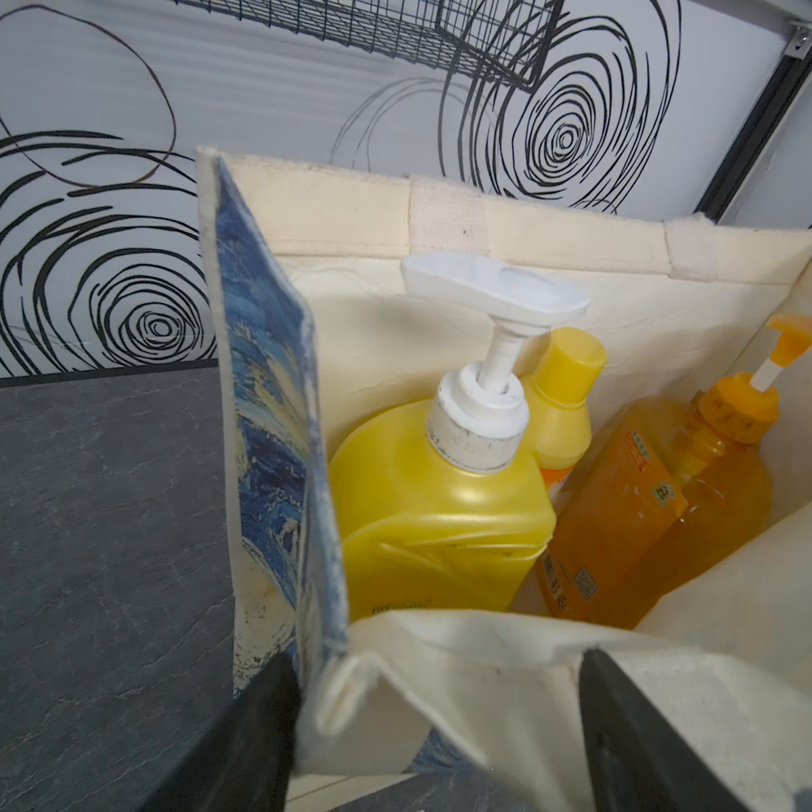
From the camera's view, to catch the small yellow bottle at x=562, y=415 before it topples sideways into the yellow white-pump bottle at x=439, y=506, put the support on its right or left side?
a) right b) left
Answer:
b
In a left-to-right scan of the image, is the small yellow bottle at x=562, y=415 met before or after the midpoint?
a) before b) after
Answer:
b
